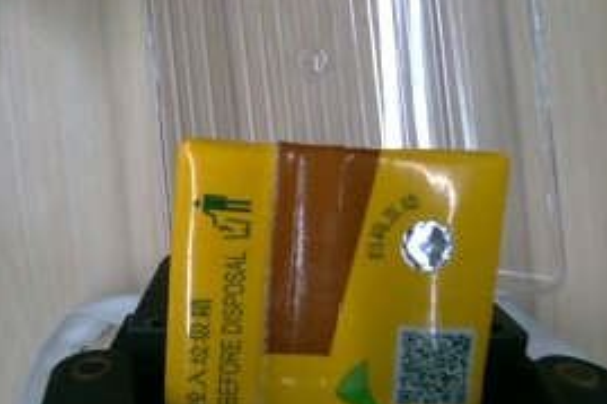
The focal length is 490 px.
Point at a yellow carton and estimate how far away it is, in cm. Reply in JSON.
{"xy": [337, 242], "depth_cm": 6.8}
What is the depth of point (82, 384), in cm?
6.8
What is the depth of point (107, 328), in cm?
25.3
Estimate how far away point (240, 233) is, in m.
0.068
